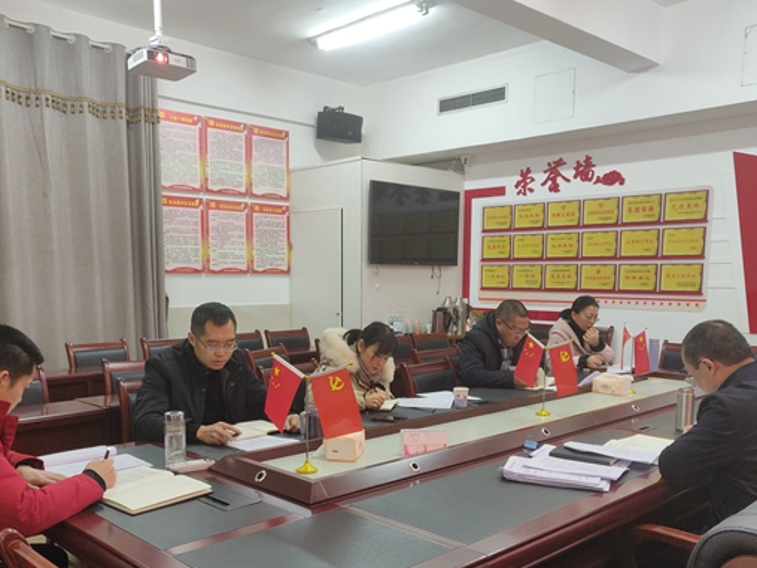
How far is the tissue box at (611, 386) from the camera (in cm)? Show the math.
Edges: (591, 382), (631, 385)
Physical size ≈ 20.8 cm
Size in pixels = √((631 - 591)² + (385 - 382)²) = 40 px
Focal length ≈ 690 px
Depth = focal length × physical size / size in pixels = 690 × 20.8 / 40 = 358.8 cm
